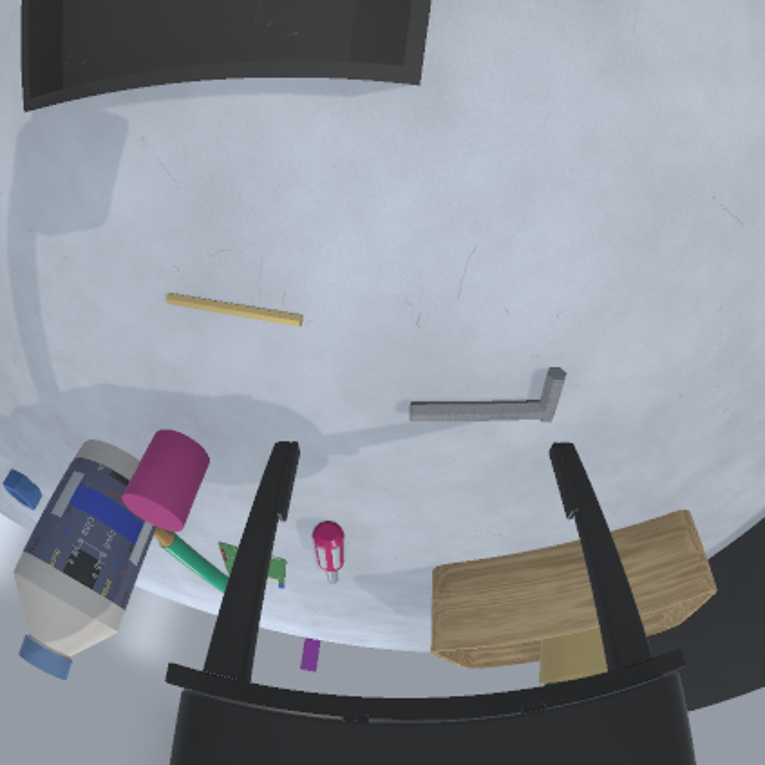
Operator: In which direction and by how much should the end effector translate sideways to align with the screwdriver at pixel x=330, y=548?
Robot: Left by 48 mm
Operator: How far does the TCP still need to travel forward to reach the level of the marker at pixel x=190, y=557?
Robot: About 22 mm
Operator: How far left/right must the TCP travel to sit in line with the cylinder at pixel x=167, y=480?
Robot: Left by 115 mm
Operator: Which is closer, the driver bit at pixel x=236, y=310 or the bottle at pixel x=82, y=559, to the gripper fingertips?
Robot: The driver bit
Operator: From the wrist camera, does the marker at pixel x=190, y=557 show up left or right of the gripper?
Robot: Left
Operator: Tell me whether the jaws would still fall short of the hex key at pixel x=496, y=407 once pushed 8.4 mm along their axis. (Y/N)
Robot: Y
